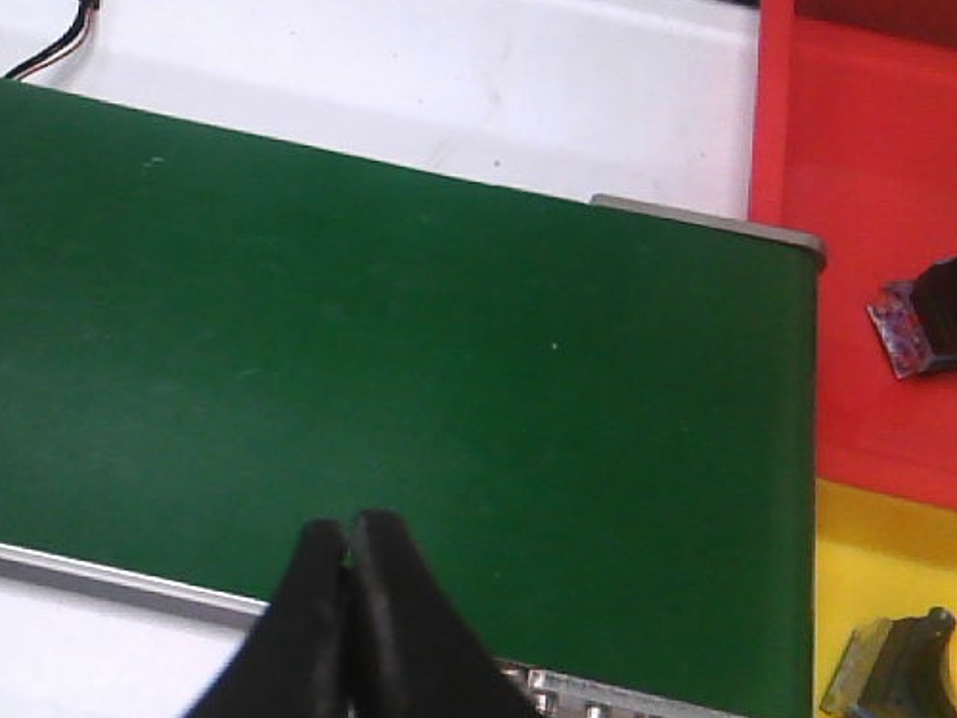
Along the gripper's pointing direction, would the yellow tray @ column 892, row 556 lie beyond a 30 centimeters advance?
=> no
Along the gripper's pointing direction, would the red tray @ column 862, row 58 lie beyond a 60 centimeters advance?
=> no
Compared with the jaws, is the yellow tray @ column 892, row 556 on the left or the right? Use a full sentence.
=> The yellow tray @ column 892, row 556 lies to the gripper's right.
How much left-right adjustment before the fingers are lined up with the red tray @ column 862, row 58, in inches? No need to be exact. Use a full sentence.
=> Lining my fingers up with the red tray @ column 862, row 58 takes a sideways move of 9 inches right.
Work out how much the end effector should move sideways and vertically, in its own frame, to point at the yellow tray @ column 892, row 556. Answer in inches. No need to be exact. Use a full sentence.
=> The alignment correction needed for the yellow tray @ column 892, row 556 in gripper coordinates is 7 inches right and 5 inches down.
